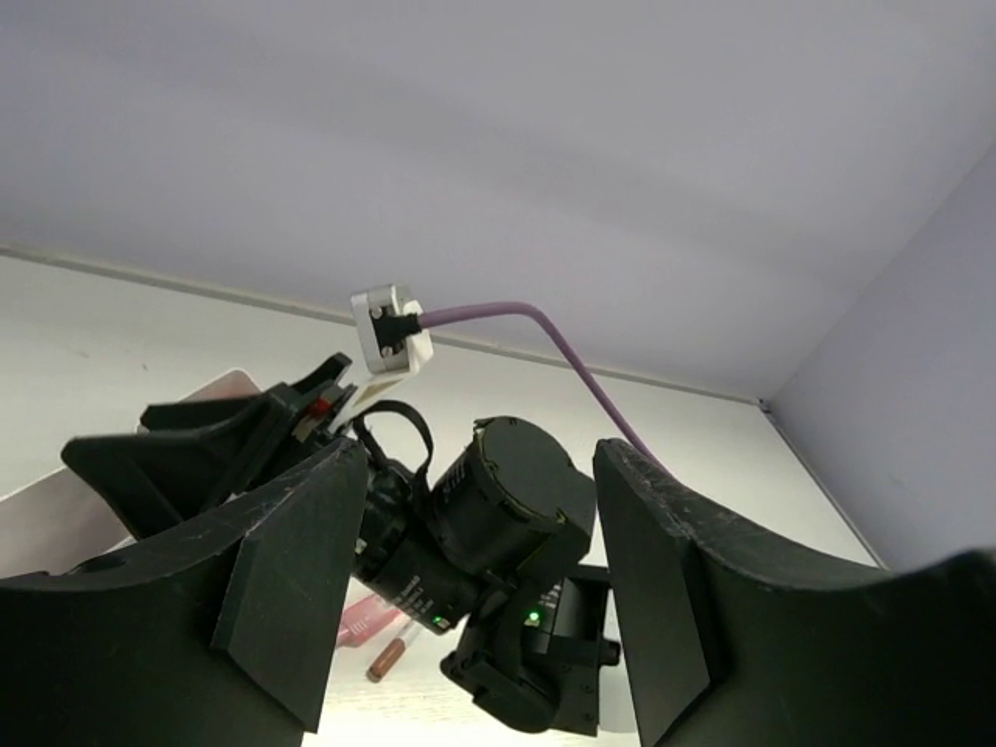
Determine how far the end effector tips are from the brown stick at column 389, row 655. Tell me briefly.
Approximately 36.3 centimetres.
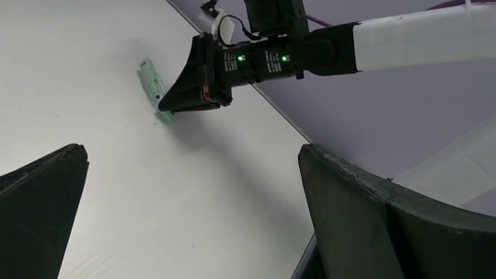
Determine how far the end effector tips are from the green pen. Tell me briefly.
Approximately 42.7 centimetres.
